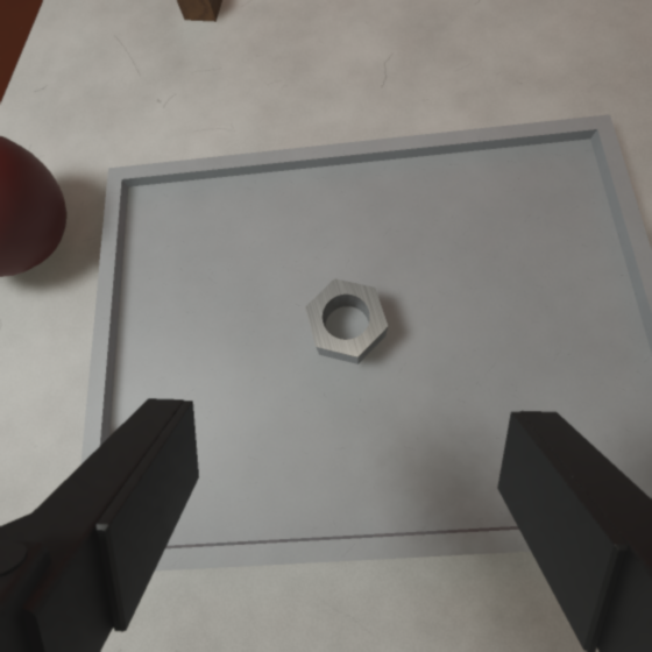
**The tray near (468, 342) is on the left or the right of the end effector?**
right

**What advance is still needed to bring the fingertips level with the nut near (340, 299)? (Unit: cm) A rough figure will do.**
roughly 11 centimeters

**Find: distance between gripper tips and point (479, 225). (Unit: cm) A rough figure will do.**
roughly 16 centimeters

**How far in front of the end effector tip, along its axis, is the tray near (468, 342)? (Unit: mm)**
roughly 103 millimeters

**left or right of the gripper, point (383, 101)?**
right

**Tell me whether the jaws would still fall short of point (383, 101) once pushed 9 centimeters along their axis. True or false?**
true

